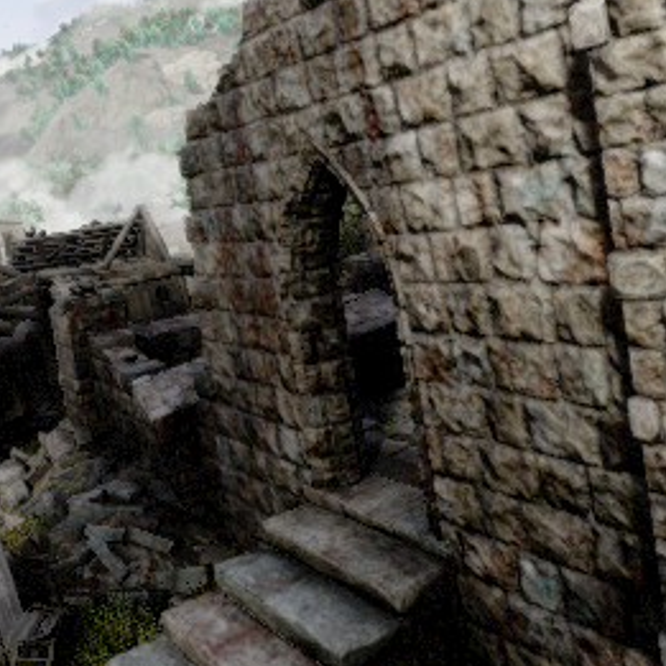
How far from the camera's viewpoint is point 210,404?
1223 centimetres

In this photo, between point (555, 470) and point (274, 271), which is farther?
point (274, 271)

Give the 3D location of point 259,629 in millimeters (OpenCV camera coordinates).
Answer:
(-845, 3024, 8795)

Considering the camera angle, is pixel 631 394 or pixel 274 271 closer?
pixel 631 394

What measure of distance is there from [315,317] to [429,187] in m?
2.80

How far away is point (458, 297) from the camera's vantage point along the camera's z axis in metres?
7.57

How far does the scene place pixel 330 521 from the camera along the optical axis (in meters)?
9.78

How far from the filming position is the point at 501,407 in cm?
750

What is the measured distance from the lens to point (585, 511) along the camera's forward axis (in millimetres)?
7070

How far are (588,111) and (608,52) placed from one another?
0.68m

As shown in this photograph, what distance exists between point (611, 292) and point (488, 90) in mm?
1949

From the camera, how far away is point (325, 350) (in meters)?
9.91

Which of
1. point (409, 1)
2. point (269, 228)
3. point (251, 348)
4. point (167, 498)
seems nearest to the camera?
point (409, 1)

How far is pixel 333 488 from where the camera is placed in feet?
33.4

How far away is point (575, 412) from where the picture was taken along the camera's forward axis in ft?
22.6

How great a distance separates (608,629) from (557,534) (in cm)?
76

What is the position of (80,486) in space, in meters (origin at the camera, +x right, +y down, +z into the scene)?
(-4.96, 2.93, 15.55)

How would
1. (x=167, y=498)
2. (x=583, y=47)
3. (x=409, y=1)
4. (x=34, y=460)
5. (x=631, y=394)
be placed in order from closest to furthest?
(x=583, y=47)
(x=631, y=394)
(x=409, y=1)
(x=167, y=498)
(x=34, y=460)

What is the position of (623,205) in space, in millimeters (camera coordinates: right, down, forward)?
(1824, -860, 5627)

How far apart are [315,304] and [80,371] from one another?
28.6ft

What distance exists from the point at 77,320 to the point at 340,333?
27.9 ft

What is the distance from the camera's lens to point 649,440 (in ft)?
19.5

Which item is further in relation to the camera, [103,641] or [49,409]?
[49,409]
